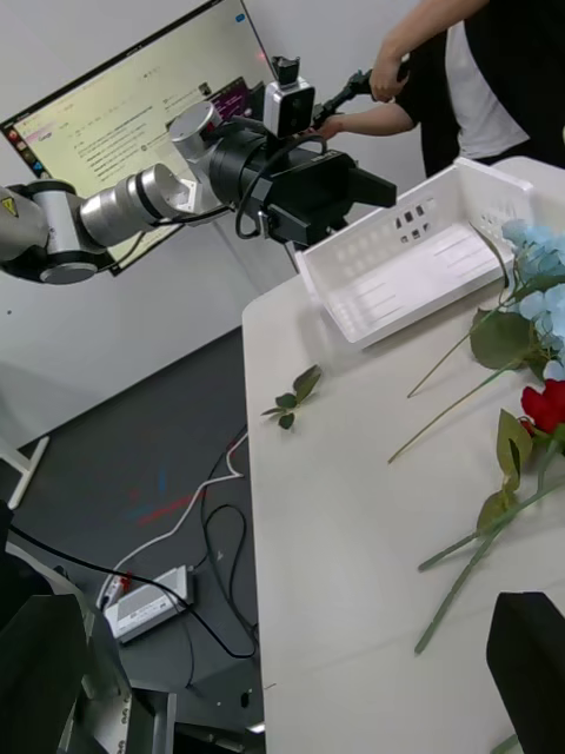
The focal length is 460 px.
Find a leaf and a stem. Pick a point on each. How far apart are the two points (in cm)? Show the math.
Leaf: at (500, 338), depth ≈ 63.1 cm
Stem: at (429, 634), depth ≈ 42.9 cm
Gap across the image ≈ 33.7 cm
Depth gap = 63.1 - 42.9 = 20.2 cm
Distance = √(gap across the image² + depth gap²) = √(33.7² + 20.2²) = 39.3 cm
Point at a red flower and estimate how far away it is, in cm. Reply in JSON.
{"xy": [547, 412], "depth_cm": 46.0}
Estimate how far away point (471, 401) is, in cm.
60.3
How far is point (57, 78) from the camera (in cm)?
203.4
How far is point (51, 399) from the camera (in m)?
2.99
